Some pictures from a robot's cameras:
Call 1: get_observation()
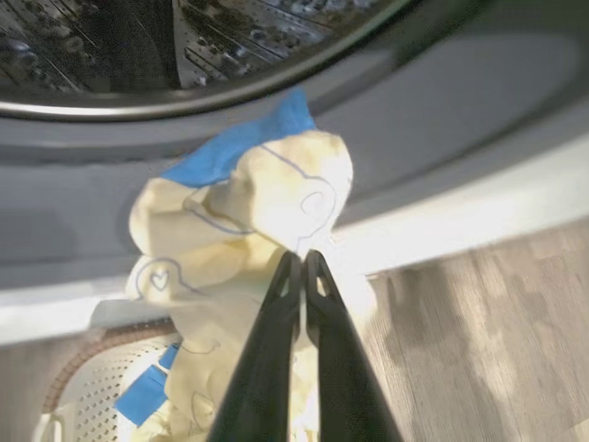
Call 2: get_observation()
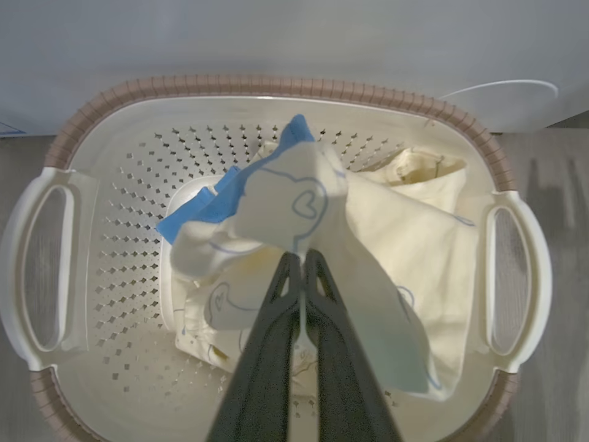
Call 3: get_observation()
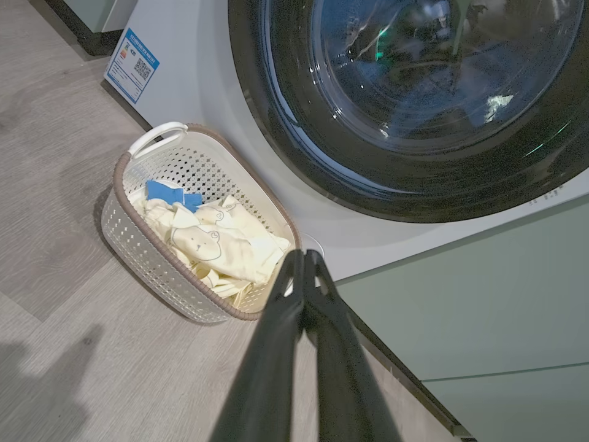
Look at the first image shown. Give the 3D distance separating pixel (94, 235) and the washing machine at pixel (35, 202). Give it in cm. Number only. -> 2.9
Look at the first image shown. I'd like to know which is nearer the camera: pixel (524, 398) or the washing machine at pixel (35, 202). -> washing machine at pixel (35, 202)
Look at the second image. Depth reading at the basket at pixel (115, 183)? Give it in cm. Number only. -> 24.6
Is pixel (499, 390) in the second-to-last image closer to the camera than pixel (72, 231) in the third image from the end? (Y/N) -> N.
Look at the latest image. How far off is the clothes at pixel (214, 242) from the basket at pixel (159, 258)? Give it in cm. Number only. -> 7.7
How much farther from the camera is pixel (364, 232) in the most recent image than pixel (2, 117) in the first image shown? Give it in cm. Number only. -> 40.7
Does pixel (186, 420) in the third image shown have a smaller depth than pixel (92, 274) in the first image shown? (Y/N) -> N.
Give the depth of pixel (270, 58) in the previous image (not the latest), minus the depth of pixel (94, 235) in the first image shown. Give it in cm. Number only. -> 3.5
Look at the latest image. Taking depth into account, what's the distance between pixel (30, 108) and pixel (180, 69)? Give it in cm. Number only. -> 24.9
